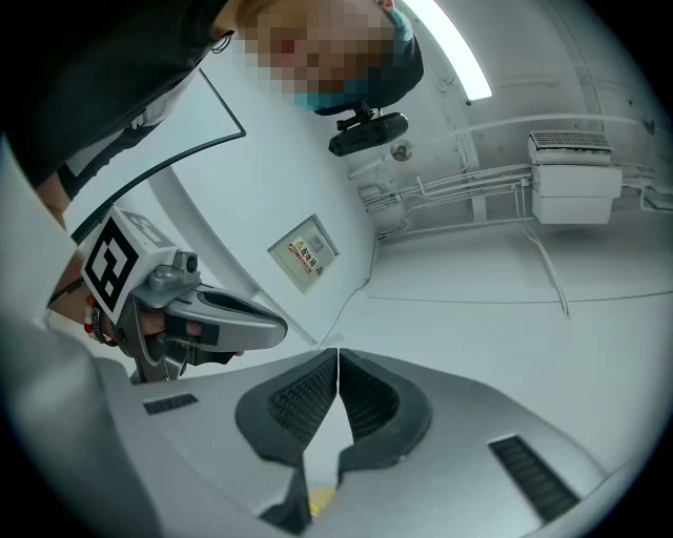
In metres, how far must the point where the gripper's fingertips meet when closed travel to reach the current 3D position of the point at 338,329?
1.358

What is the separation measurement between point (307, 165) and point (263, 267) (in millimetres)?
1035

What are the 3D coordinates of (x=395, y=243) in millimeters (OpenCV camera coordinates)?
(762, -326, 2020)

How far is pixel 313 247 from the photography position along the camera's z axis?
54.35 inches

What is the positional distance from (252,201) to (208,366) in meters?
1.128

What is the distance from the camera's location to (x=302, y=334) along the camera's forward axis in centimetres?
126.3

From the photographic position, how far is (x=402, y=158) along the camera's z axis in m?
1.202

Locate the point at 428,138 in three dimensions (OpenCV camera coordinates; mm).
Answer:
(822, -1185, 1093)

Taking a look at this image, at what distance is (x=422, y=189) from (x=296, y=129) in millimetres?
1434

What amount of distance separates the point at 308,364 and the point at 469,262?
1.708 meters

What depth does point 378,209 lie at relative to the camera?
75.14 inches

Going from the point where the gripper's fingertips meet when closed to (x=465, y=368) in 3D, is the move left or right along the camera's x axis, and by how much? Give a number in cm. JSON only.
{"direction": "right", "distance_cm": 75.3}

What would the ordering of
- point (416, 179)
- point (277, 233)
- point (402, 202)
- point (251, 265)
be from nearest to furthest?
point (251, 265) < point (277, 233) < point (416, 179) < point (402, 202)

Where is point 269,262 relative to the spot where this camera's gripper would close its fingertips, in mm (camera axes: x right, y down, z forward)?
(-471, -93, 948)

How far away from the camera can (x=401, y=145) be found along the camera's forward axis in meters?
1.147

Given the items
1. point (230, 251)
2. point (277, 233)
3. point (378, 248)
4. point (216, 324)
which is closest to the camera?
point (216, 324)

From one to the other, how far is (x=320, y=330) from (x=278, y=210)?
1.040 metres

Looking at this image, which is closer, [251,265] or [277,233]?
[251,265]

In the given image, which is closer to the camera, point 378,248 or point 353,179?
point 353,179

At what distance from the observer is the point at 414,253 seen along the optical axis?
1.764 metres

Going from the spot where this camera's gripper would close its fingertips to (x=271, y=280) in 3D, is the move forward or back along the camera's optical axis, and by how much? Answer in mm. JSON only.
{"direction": "forward", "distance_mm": 950}

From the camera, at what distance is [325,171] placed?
149.7cm

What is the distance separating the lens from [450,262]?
1.375m

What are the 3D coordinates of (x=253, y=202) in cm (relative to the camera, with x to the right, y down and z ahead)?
(-58.4, -45.5, 98.0)

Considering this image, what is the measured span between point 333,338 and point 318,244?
86.0 centimetres

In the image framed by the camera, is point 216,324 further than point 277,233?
No

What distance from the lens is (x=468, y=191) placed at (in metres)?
1.269
